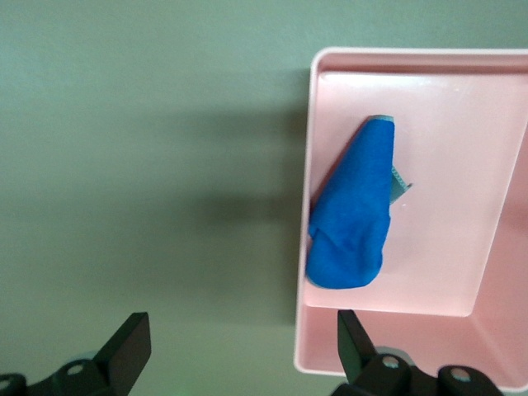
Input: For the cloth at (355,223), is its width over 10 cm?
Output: No.
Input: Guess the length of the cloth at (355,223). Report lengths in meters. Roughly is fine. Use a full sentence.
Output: Judging from the image, the cloth at (355,223) is about 0.20 m long.
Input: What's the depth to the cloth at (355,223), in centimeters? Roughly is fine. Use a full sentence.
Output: The camera is separated from the cloth at (355,223) by 35 cm.
